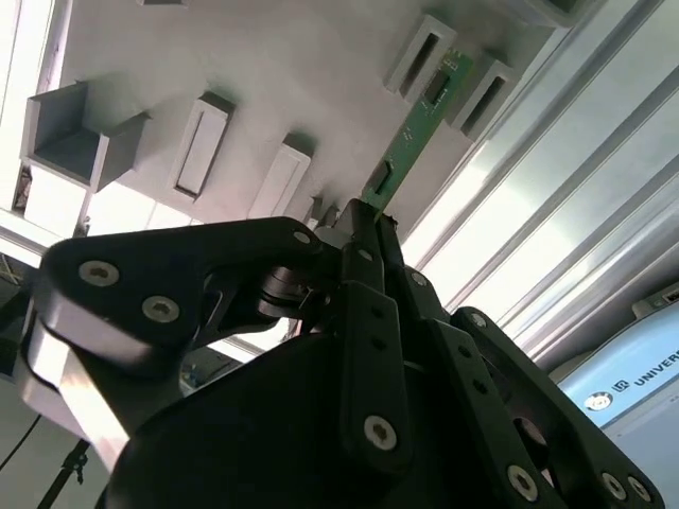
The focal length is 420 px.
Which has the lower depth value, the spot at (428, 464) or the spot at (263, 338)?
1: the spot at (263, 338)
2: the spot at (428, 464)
2
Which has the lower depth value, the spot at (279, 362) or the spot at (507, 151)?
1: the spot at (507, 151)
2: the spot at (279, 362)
2
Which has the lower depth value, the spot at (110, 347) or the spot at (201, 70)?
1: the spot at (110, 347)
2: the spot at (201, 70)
1
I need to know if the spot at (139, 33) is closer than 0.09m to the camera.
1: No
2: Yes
1
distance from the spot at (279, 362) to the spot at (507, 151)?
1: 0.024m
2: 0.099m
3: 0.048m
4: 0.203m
4
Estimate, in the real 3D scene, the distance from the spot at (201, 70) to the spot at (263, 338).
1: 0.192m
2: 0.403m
1
